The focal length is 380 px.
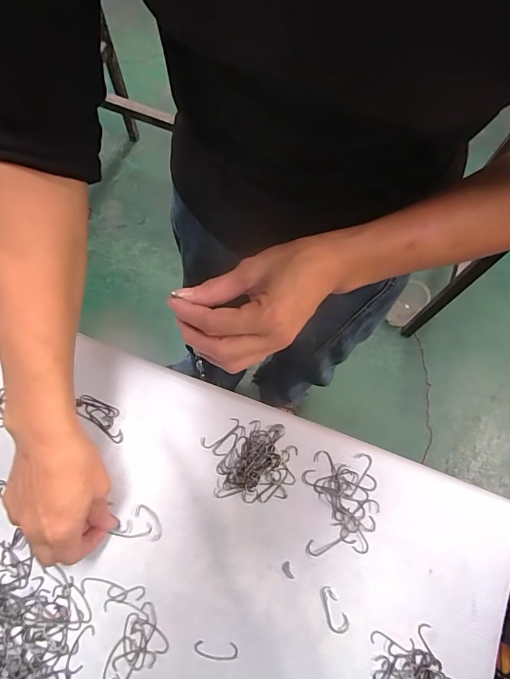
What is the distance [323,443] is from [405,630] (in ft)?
0.57

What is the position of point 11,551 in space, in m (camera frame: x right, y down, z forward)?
(-0.221, 0.192, 0.329)

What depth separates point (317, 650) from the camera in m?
0.30

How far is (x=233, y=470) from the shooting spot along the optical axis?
35.6 cm

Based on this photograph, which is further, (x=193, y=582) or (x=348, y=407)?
(x=348, y=407)

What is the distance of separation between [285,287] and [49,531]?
0.801ft

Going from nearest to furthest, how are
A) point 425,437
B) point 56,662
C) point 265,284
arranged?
point 265,284, point 56,662, point 425,437

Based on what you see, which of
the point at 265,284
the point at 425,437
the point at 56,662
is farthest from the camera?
the point at 425,437

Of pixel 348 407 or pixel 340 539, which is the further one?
pixel 348 407

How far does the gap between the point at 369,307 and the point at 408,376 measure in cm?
81.0

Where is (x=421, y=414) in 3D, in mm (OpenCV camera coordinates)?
(514, 237, 1155)

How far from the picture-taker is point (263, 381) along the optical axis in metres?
1.16

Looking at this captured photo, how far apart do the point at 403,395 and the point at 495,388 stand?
0.30 metres

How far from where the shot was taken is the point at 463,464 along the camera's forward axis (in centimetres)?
111.7

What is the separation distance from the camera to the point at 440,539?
33.8cm

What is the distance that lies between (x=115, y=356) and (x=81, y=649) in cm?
26.0

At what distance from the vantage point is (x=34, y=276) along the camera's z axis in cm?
26.1

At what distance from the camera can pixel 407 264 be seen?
28.6cm

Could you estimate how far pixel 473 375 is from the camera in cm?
121.7

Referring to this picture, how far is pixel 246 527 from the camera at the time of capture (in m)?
0.34

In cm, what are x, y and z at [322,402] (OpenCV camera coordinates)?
(22.7, 21.5, 125.2)

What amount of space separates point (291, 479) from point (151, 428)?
0.481 ft
